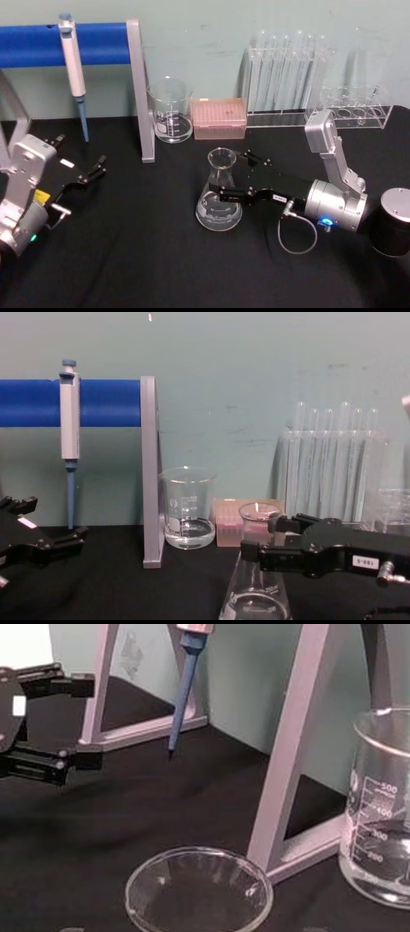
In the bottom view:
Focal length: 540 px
Prompt: farther from camera: the point at <349, 736> than the point at <298, 657>? (Y/N)
Response: Y

Prompt: What's the distance from my viewpoint to the point at <155, 628>?
Response: About 731 mm from the camera.

Prompt: What depth does the camera see the point at <171, 628> at?
Response: Around 610 mm.

Prompt: i need the depth for the point at <198, 860>
Response: 183 mm from the camera.

Prompt: Depth reading at the point at <18, 901>?
Response: About 374 mm from the camera.

